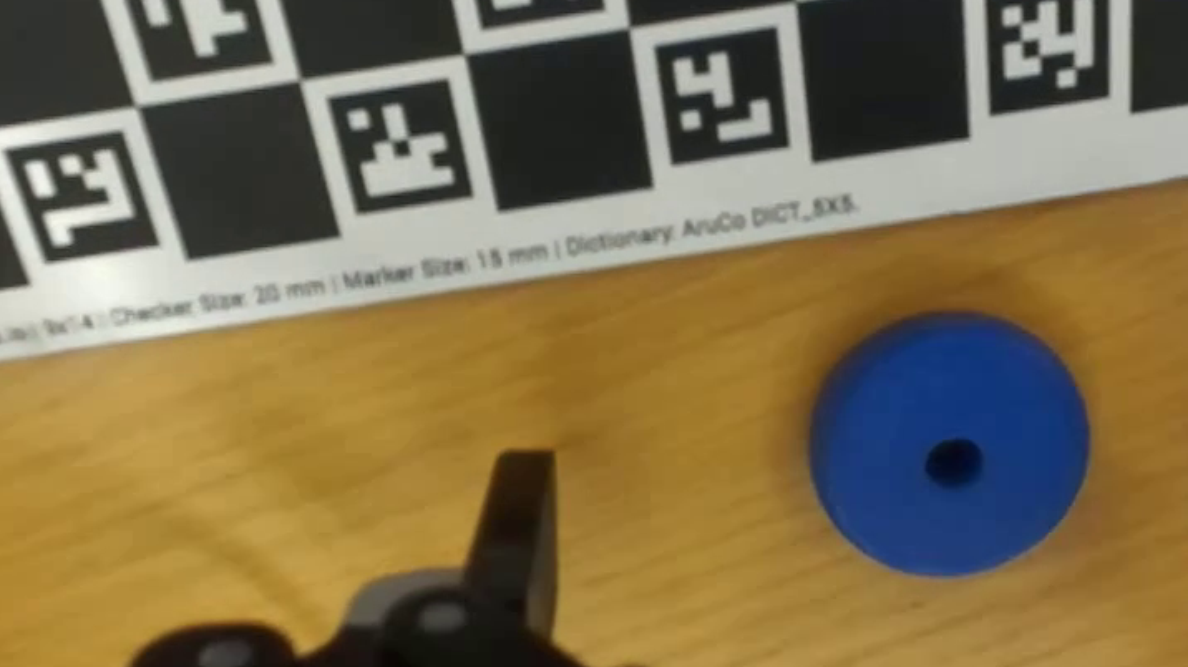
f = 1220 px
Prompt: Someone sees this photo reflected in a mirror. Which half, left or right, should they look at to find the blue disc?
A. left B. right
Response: A

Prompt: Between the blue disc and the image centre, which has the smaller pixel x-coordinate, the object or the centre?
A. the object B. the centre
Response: B

